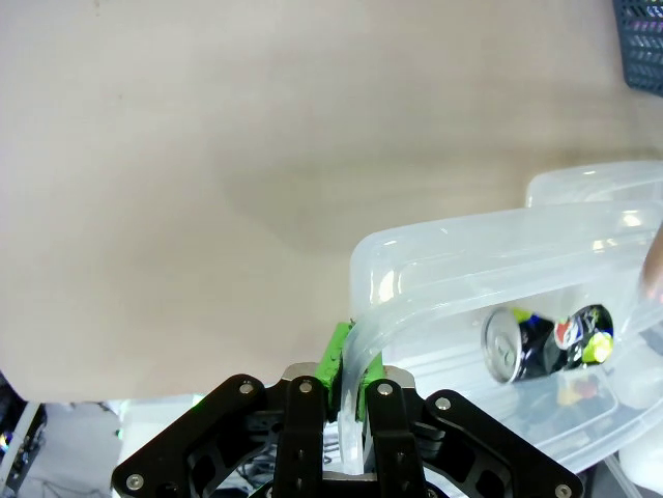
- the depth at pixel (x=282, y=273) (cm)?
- 35.8 cm.
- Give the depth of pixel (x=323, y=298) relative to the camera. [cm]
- 37.7 cm.
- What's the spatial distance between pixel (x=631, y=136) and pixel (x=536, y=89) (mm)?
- 175 mm.
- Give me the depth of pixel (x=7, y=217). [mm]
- 285 mm.
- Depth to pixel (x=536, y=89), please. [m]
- 0.308 m.
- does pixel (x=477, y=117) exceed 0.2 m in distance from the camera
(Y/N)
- Y.
